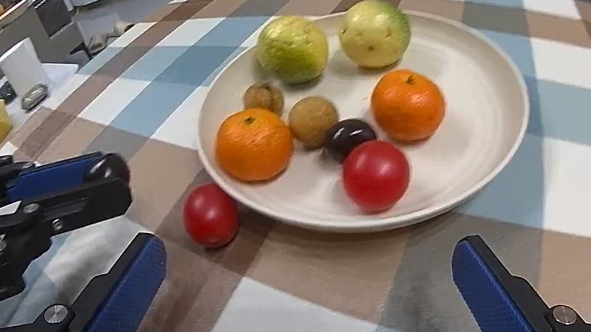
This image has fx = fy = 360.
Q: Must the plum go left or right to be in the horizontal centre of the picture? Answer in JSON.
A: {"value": "right"}
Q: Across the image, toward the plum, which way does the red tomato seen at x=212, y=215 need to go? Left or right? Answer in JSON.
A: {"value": "left"}
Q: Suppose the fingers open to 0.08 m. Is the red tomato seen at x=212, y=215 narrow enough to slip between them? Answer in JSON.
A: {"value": true}
